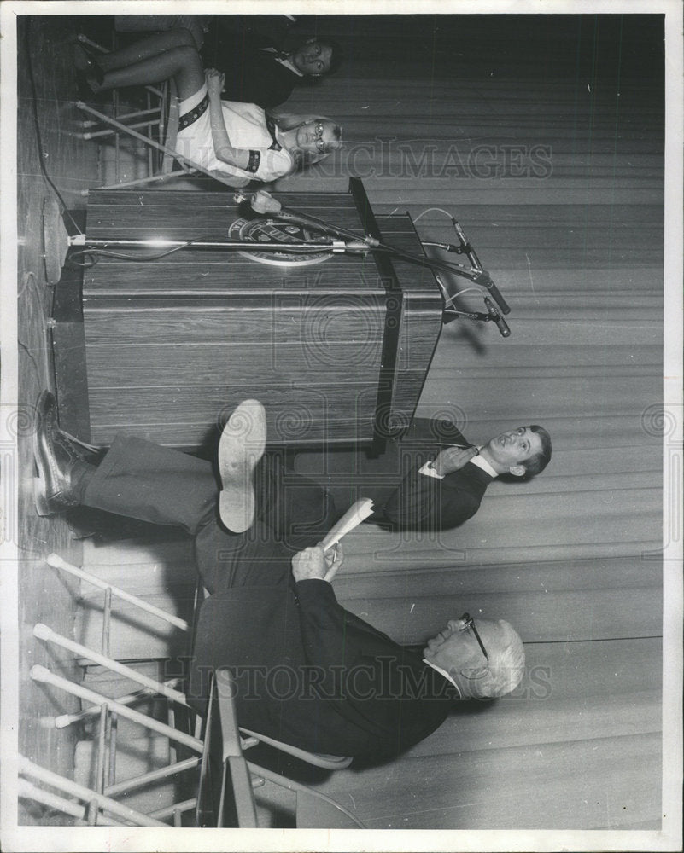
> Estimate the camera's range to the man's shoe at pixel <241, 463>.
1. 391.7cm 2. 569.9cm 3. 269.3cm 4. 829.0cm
3. 269.3cm
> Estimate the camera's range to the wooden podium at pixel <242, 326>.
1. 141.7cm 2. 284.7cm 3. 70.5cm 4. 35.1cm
2. 284.7cm
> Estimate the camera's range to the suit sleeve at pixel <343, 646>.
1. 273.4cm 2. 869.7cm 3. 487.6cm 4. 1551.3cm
1. 273.4cm
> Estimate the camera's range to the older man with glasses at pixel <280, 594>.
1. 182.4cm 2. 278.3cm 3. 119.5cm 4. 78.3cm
2. 278.3cm
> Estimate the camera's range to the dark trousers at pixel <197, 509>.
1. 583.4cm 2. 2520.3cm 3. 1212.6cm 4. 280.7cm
4. 280.7cm
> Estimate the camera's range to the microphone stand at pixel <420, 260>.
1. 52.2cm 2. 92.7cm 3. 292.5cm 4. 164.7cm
3. 292.5cm
